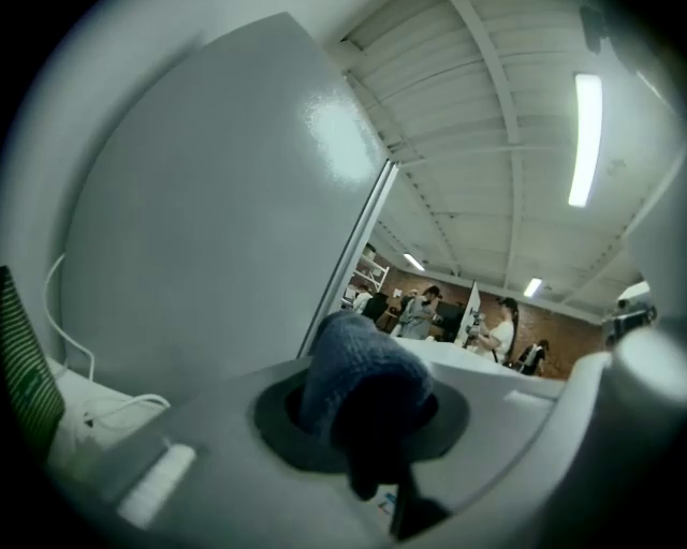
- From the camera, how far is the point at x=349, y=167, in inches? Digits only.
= 12.7
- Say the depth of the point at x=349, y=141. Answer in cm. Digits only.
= 29.9
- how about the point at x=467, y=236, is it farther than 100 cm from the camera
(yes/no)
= Yes.
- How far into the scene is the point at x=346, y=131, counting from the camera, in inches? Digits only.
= 11.2
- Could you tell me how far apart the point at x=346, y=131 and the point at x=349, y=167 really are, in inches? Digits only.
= 3.3
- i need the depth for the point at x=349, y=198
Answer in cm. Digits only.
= 35.1
